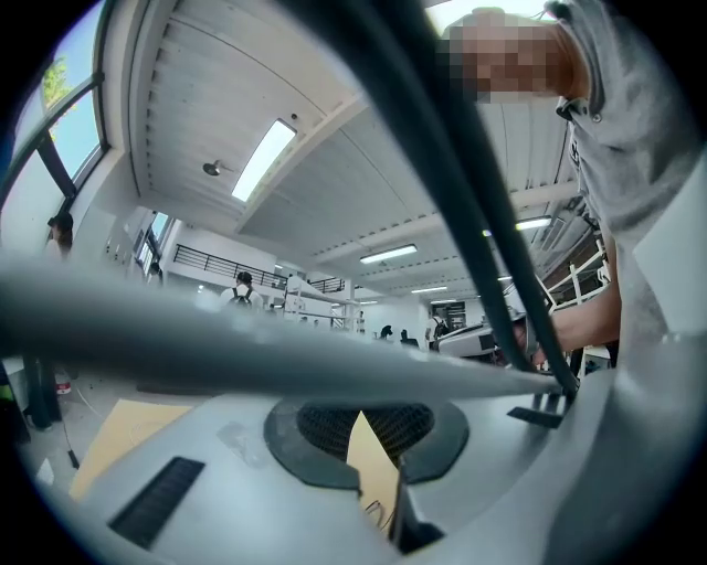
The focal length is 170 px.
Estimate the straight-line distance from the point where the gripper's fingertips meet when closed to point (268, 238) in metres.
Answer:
3.853

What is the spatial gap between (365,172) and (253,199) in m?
1.600

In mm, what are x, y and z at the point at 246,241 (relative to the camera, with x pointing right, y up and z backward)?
(-2161, 811, -2915)

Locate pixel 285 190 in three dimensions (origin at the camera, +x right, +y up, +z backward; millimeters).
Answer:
(-974, 1270, -2038)

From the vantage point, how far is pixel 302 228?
9.800 ft

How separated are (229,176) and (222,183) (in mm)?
223

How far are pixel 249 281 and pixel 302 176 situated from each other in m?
1.469

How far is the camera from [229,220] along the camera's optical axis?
252.1 cm

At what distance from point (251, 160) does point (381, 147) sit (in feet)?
4.212

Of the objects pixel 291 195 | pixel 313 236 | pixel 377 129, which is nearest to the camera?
pixel 377 129

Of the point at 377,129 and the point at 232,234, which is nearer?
the point at 377,129

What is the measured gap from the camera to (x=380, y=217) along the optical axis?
2610 millimetres

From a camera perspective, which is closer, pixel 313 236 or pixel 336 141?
pixel 336 141

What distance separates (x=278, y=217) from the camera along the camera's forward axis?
8.629 ft

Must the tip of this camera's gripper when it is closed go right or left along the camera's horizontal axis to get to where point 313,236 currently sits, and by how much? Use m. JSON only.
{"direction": "left", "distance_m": 0.873}

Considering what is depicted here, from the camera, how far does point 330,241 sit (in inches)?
133.78

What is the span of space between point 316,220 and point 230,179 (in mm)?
1461

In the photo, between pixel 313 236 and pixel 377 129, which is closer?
pixel 377 129

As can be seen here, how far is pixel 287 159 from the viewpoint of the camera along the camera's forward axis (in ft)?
4.738

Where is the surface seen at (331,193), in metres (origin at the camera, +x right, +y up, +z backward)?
(-0.332, 1.219, -2.127)

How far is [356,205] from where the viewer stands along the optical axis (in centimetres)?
235.7

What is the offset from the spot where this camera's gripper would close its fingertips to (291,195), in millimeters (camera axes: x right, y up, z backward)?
(-938, 1289, -2036)

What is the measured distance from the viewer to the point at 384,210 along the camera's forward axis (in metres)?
2.414

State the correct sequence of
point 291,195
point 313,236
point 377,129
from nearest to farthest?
point 377,129 < point 291,195 < point 313,236

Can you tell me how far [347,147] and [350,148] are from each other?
0.037m

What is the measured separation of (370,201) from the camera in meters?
2.259
